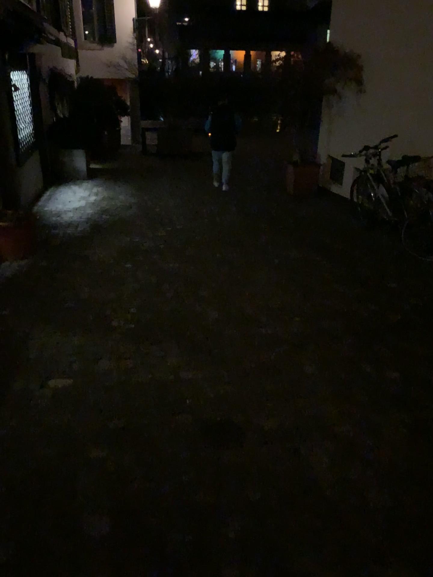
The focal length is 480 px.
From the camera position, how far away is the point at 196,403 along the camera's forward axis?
7.53 ft

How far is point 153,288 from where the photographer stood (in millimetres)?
3738

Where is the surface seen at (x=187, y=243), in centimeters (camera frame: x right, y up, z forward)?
(-30, 40, 499)

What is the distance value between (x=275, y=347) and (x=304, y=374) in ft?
1.11

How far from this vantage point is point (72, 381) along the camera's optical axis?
2.45m

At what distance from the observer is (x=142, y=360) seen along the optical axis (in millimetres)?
2674

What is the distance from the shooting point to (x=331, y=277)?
13.8 ft

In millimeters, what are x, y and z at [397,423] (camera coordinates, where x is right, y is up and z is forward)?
(825, -644, 2180)

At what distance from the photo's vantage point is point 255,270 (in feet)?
14.0

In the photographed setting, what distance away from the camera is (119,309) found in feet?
11.0

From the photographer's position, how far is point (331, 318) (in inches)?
132

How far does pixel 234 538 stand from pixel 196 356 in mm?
1258

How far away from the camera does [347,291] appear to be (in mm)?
3891

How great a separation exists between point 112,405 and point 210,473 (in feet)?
2.05

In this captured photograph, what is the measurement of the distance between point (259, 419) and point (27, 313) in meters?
1.86

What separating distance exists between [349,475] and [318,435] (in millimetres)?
252

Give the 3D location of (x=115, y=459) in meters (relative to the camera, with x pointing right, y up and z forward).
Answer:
(-0.40, -0.70, 1.90)
